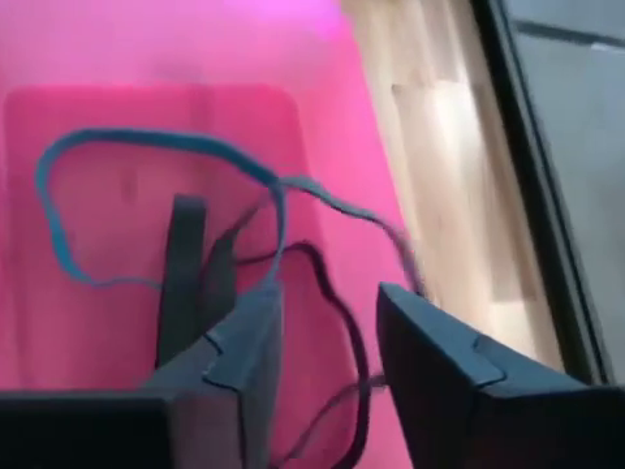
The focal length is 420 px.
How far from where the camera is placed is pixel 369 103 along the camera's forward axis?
0.713 ft

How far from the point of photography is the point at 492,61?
0.36 metres

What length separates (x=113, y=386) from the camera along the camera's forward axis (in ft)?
0.66

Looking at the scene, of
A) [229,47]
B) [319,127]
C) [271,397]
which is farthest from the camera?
[319,127]

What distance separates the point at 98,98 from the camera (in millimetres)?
235

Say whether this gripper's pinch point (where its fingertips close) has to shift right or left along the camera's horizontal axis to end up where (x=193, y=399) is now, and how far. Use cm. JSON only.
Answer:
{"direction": "left", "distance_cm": 1.8}

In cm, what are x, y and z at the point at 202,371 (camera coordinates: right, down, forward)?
(-1.6, 2.0, 6.1)

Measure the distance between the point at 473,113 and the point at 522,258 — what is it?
0.12 metres

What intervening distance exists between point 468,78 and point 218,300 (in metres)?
0.27

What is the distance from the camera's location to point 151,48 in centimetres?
22.6

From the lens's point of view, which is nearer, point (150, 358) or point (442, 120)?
point (150, 358)

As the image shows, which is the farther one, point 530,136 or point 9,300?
point 530,136

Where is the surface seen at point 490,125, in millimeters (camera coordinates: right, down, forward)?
(141, -86, 339)

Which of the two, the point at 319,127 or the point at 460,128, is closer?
the point at 319,127

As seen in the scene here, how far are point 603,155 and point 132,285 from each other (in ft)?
6.72

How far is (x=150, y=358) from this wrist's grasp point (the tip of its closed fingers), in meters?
0.14

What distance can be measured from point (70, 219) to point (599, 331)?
34.0 cm

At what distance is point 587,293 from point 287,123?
23.9cm

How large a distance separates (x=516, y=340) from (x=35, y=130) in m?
0.32

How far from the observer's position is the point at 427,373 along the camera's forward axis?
78 millimetres

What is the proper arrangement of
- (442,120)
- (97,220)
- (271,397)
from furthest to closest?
(442,120), (97,220), (271,397)

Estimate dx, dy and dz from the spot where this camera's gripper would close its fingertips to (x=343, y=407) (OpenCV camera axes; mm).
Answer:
(10, 78, 127)

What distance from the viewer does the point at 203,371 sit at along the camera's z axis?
0.202 ft

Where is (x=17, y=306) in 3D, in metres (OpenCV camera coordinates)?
(-0.140, 0.034, 0.195)

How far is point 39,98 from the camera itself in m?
0.22

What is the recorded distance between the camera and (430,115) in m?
0.32

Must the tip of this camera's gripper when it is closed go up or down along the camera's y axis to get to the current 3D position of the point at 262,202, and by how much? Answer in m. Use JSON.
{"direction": "up", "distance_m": 0.037}
